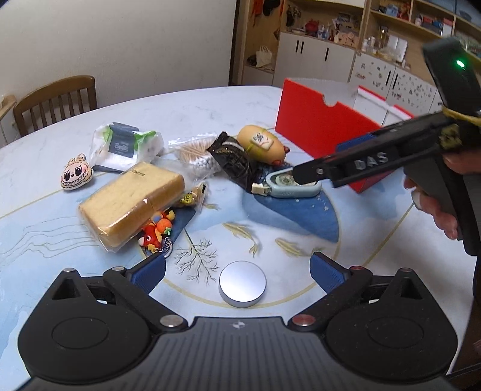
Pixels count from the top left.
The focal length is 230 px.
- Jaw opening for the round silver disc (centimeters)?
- 4 cm.
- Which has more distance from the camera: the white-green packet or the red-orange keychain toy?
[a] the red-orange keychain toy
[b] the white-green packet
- b
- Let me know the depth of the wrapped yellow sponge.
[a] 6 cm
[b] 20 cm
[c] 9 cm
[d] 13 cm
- b
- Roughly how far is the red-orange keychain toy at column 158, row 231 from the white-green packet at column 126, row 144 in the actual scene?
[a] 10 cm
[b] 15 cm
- b
